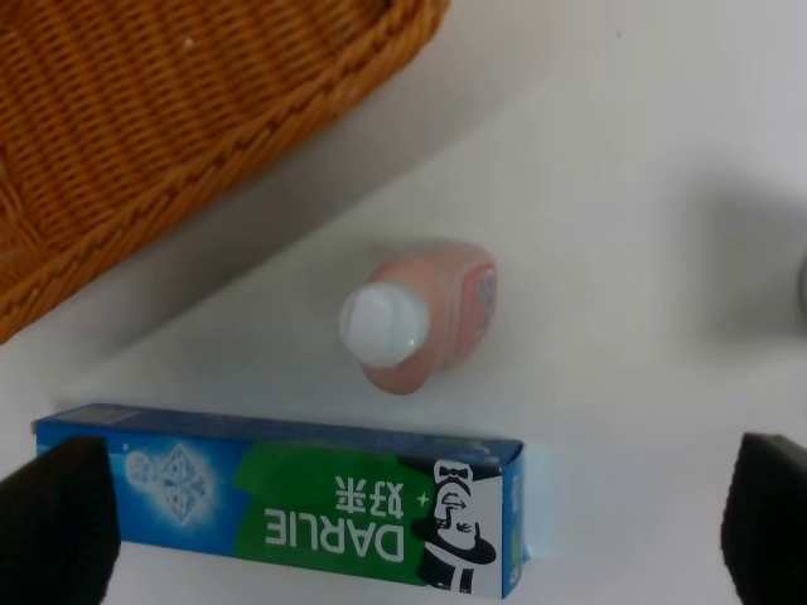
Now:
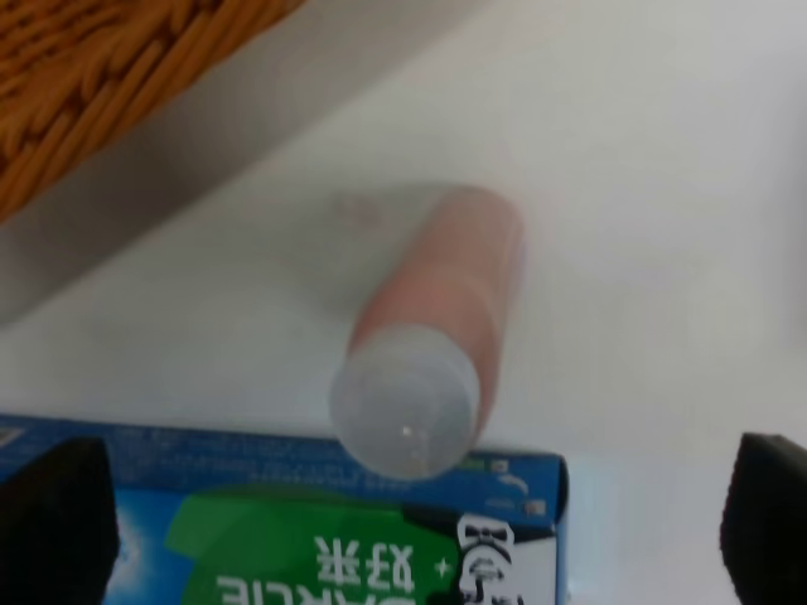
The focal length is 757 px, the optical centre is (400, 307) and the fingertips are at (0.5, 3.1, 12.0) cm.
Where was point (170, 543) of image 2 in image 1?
[235, 483]
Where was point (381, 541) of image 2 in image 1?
[381, 479]
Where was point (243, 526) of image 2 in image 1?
[288, 468]
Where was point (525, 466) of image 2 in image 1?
[492, 444]
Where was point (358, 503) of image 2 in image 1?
[368, 452]
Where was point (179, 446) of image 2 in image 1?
[250, 424]
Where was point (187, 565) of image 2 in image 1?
[245, 499]
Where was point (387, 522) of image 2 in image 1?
[386, 464]
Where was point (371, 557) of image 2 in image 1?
[373, 492]
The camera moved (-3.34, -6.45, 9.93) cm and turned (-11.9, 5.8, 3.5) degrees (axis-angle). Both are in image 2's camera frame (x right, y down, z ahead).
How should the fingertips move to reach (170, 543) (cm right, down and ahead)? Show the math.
Same point in image 1: (235, 483)
Lens distortion: small
With the camera's turn undone = (235, 483) rotated by (11.9, -5.8, -3.5) degrees = (165, 337)
Shift in y = 337 - 543 = -206 px
Pixels from centre = 337 - 307 = 30 px
Depth = (focal length * move down - pixels from centre * move ahead) / shift = (757 * (-6.45) - 30 * 9.93) / (-206) = (-4882.65 - 297.9) / (-206) = -5180.55 / (-206) = 25.1 cm
Right of the camera = (x - centre x) * depth / focal length = (170 - 400) * 25.1 / 757 = -7.6 cm
Down from the camera = (y - centre y) * depth / focal length = (543 - 307) * 25.1 / 757 = 7.8 cm
From the fingertips = (right, down, depth) - fingertips = (-7.6, 7.8, 25.1) - (0.5, 3.1, 12.0) = (-8.1, 4.7, 13.1) cm
Is that point where the fingertips would close? no
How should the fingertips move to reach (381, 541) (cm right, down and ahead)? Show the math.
Same point in image 1: (381, 479)
Lens distortion: small
With the camera's turn undone = (381, 479) rotated by (11.9, -5.8, -3.5) degrees = (311, 323)
Shift in y = 323 - 541 = -218 px
Pixels from centre = 323 - 307 = 16 px
Depth = (focal length * move down - pixels from centre * move ahead) / shift = (757 * (-6.45) - 16 * 9.93) / (-218) = (-4882.65 - 158.88) / (-218) = -5041.53 / (-218) = 23.1 cm
Right of the camera = (x - centre x) * depth / focal length = (381 - 400) * 23.1 / 757 = -0.6 cm
Down from the camera = (y - centre y) * depth / focal length = (541 - 307) * 23.1 / 757 = 7.1 cm
From the fingertips = (right, down, depth) - fingertips = (-0.6, 7.1, 23.1) - (0.5, 3.1, 12.0) = (-1.1, 4.0, 11.1) cm
Is that point where the fingertips would close? no
